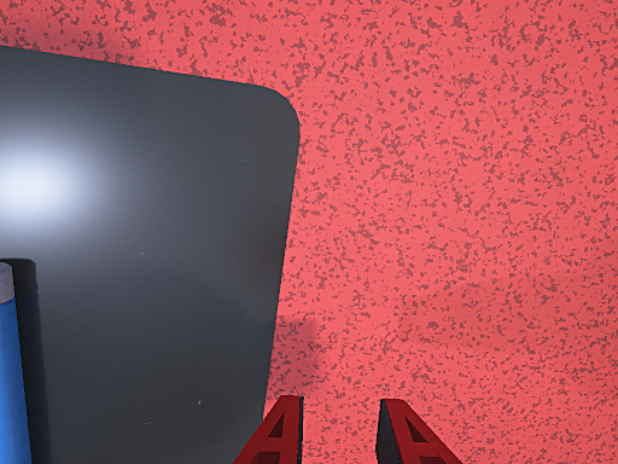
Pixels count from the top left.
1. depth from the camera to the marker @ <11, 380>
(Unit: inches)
I'd estimate 5.2 inches.
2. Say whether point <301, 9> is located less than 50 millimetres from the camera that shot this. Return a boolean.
False
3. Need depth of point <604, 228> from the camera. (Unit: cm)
Maybe 13.3 centimetres.
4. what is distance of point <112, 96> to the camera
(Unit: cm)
Looks like 11.7 centimetres.
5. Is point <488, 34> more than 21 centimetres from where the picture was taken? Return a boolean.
False
